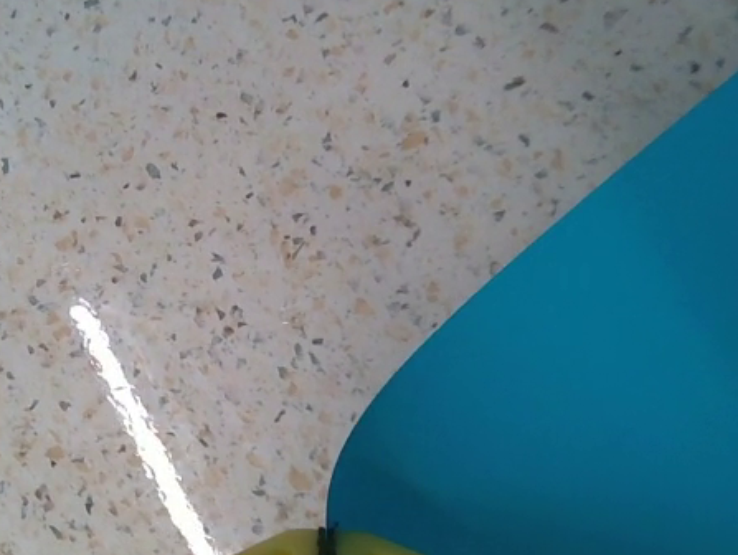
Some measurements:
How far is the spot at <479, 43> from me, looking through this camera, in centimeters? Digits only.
14.6
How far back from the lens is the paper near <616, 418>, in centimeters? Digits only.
12.2
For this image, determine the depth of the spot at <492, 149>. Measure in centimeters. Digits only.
14.1
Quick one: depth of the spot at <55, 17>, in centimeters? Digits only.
15.9
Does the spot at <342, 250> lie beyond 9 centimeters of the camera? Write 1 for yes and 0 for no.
1
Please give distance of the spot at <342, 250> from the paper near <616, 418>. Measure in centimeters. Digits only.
6.4
